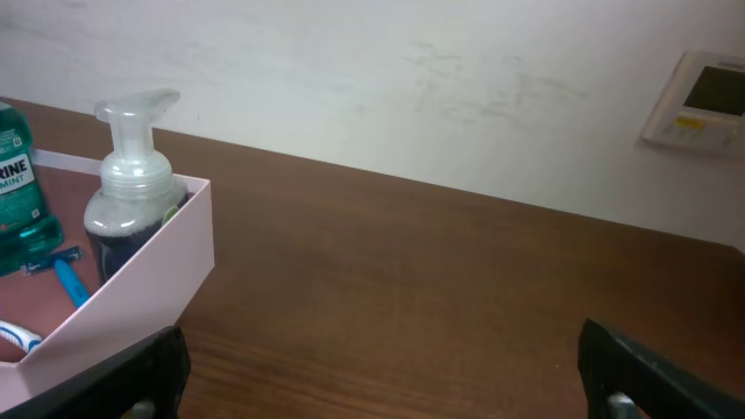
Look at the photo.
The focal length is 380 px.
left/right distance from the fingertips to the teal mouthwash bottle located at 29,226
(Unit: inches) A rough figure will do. Around 11 inches left.
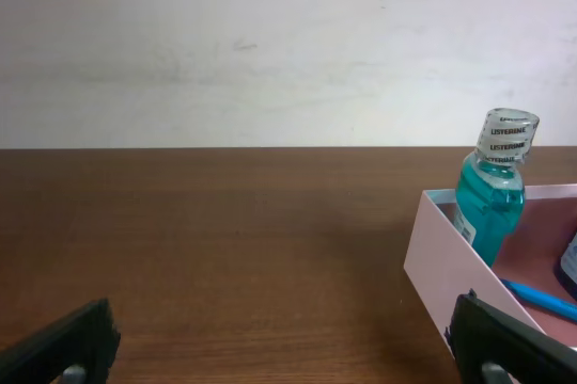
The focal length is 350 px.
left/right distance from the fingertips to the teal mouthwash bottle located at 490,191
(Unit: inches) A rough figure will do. Around 6 inches right.
